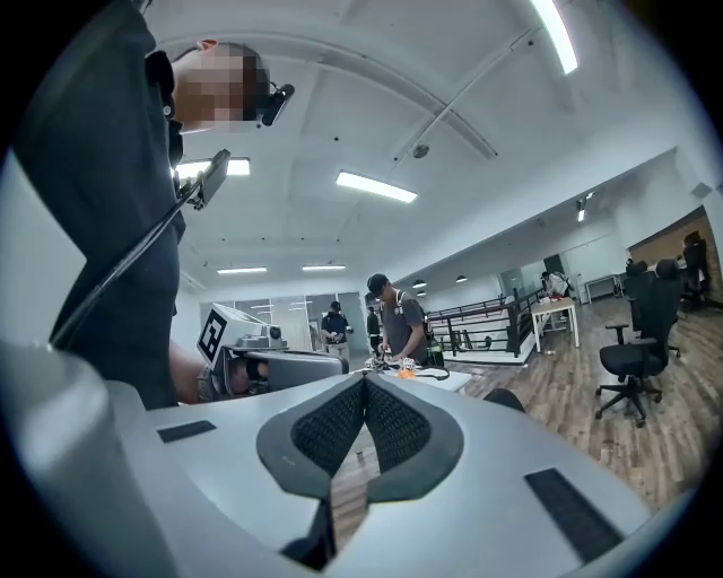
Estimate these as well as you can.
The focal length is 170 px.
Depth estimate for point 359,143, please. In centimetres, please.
Somewhere near 204.3 centimetres.

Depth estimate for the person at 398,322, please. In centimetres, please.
Somewhere near 157.9 centimetres.

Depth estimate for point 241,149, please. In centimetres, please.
Somewhere near 164.0 centimetres.

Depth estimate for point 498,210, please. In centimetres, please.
Somewhere near 220.3 centimetres.

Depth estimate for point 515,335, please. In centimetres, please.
Somewhere near 216.9 centimetres.

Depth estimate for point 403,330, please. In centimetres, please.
Somewhere near 155.4 centimetres.

